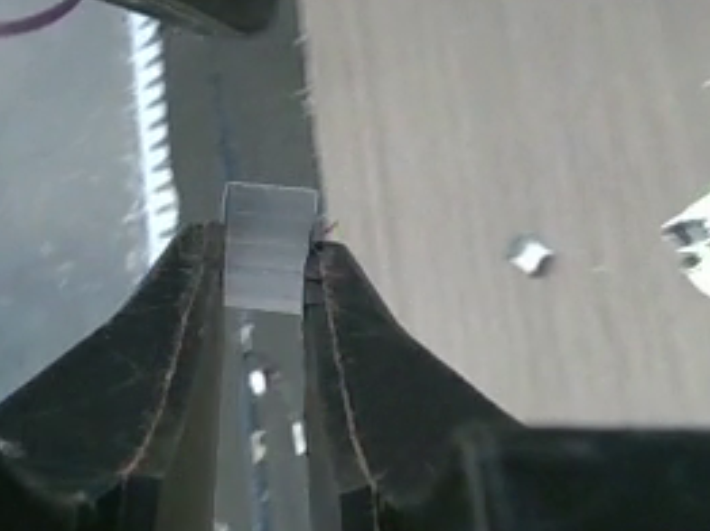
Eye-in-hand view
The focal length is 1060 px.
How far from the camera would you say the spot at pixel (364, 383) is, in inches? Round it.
4 inches
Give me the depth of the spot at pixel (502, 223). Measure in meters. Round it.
0.38 meters
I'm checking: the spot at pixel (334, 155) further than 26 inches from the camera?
Nope
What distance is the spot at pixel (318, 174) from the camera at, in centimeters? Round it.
45 centimeters
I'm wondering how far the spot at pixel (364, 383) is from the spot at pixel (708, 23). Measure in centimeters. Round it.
26 centimeters
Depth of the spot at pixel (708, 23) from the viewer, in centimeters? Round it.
32 centimeters
